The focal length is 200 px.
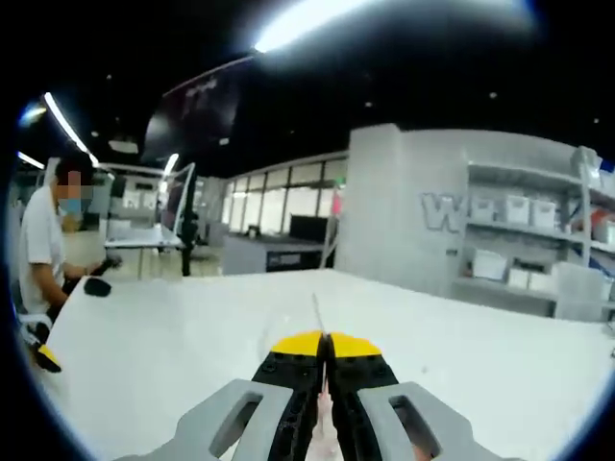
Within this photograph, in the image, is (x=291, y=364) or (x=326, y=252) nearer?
(x=291, y=364)

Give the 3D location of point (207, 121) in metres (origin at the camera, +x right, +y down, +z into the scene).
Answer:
(-0.358, -0.373, 0.491)

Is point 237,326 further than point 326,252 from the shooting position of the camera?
No

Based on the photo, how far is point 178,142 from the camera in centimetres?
52.8

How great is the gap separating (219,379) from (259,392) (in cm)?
25.2

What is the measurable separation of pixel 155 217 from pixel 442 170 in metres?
6.705

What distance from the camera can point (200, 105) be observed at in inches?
19.48

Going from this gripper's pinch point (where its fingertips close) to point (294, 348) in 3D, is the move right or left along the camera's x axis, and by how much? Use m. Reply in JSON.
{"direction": "left", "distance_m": 0.023}

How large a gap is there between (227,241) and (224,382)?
2.654 meters

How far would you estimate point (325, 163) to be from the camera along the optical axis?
12.953 feet

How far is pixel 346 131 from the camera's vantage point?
3125 millimetres

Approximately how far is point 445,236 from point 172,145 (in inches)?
103.79

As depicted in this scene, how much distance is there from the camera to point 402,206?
2473 mm

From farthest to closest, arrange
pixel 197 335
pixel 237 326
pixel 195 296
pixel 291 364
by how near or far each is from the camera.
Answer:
pixel 195 296 → pixel 237 326 → pixel 197 335 → pixel 291 364

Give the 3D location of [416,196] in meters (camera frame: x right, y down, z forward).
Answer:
(1.232, -0.550, 2.367)

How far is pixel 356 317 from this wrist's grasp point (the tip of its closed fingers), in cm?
43.9

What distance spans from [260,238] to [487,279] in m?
2.709

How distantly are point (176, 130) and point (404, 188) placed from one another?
8.329ft

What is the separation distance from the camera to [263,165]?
5040 mm

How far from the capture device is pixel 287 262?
7.879 feet

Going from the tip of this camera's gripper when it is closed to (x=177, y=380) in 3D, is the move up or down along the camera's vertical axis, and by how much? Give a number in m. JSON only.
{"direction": "down", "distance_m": 0.138}

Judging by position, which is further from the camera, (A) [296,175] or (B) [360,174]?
(A) [296,175]

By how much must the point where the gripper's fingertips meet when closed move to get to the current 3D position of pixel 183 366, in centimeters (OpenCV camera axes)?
(-21.7, 13.5, 8.1)

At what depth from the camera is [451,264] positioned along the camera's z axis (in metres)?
2.092

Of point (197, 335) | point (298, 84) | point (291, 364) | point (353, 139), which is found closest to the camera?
point (291, 364)

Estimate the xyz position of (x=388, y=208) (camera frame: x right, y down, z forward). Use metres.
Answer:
(0.899, -0.401, 2.559)

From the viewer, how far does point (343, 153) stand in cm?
360.4
